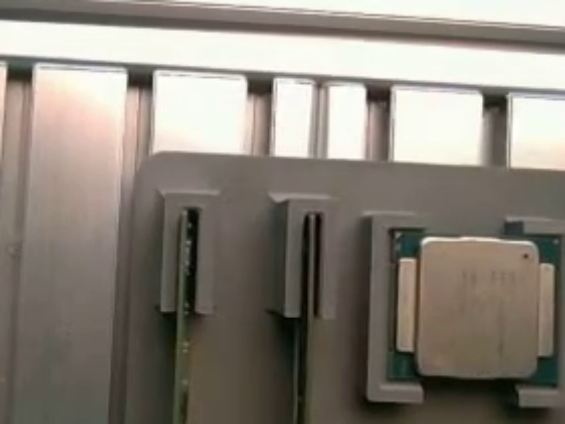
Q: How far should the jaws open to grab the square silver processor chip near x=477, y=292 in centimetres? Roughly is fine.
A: About 4 centimeters, judging by the image.
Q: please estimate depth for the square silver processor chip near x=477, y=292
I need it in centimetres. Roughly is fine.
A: Maybe 24 centimeters.
